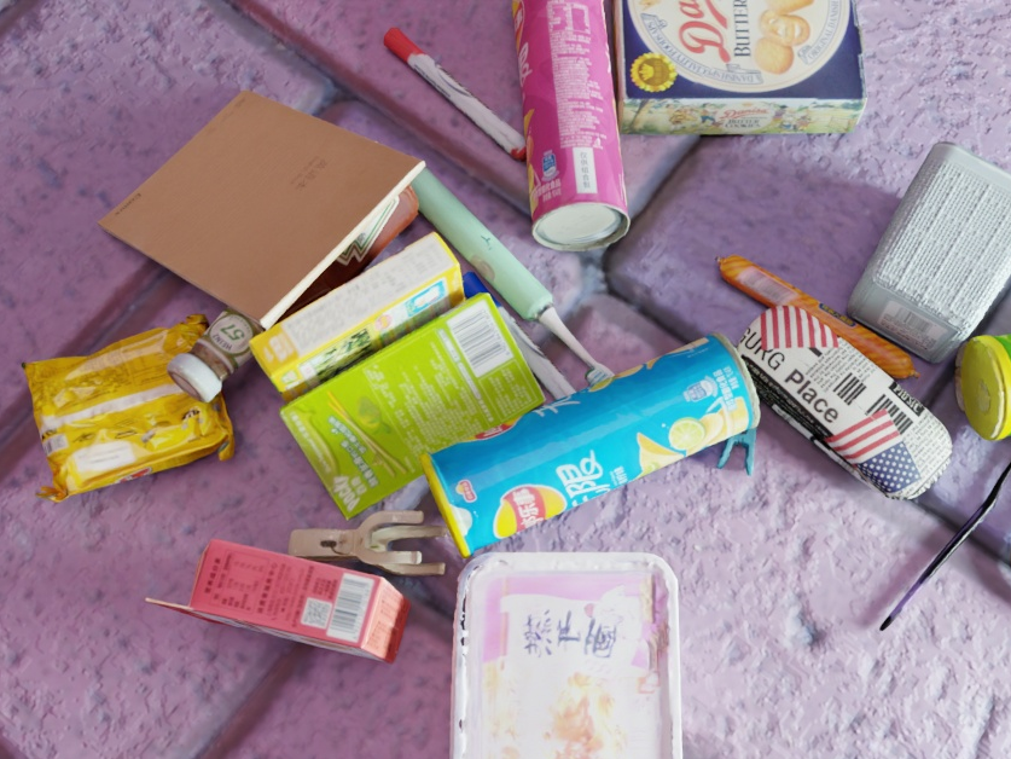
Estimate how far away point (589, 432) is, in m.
0.68
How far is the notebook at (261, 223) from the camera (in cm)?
75.1
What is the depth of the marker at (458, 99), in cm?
82.6
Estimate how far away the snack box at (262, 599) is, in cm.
66.9
